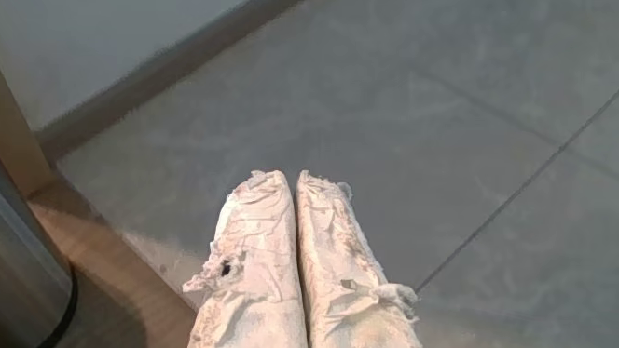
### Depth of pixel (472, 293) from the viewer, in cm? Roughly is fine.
86 cm

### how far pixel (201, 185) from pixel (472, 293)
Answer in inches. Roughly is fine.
18 in

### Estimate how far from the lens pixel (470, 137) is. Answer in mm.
1059 mm

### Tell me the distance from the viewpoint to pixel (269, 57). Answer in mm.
1208 mm

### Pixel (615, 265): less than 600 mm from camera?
nope

